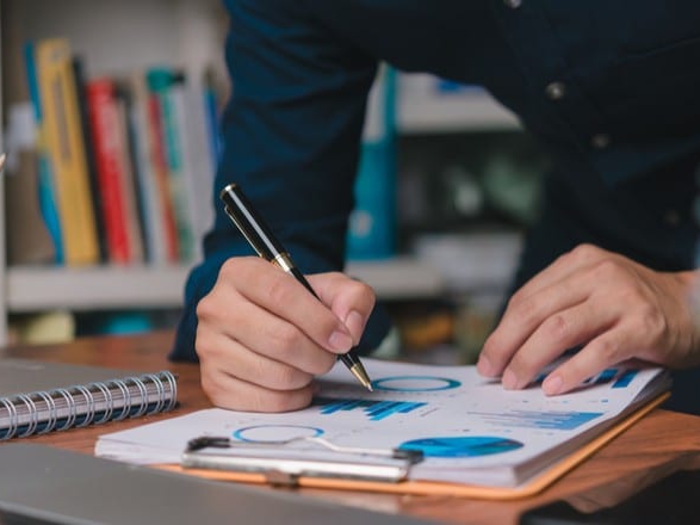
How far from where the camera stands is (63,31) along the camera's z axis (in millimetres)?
2031

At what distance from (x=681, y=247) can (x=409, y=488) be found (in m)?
0.67

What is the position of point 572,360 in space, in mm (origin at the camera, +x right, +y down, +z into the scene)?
(156, 69, 784)

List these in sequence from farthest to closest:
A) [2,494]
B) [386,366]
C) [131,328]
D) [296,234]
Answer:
[131,328] → [296,234] → [386,366] → [2,494]

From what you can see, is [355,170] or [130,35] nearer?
[355,170]

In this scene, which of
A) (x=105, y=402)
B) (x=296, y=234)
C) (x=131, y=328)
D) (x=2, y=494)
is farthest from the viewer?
(x=131, y=328)

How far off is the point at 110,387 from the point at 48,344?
44 cm

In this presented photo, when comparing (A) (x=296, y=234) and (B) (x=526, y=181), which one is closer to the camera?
(A) (x=296, y=234)

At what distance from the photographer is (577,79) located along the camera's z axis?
1025mm

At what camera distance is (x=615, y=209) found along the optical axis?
3.90 ft

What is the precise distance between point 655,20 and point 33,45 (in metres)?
1.18

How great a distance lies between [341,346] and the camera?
2.44ft

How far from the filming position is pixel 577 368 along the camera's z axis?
78cm

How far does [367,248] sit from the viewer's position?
6.65 ft

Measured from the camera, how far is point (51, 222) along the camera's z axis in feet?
6.14

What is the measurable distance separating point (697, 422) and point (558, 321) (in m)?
0.13

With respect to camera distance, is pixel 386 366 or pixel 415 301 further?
pixel 415 301

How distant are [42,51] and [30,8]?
0.59 feet

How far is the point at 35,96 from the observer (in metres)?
1.84

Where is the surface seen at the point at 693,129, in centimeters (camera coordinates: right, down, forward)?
(34, -13, 109)

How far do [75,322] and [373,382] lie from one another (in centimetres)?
119

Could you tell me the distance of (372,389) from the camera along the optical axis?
803 millimetres

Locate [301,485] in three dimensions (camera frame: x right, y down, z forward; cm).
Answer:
(-2, 11, 57)
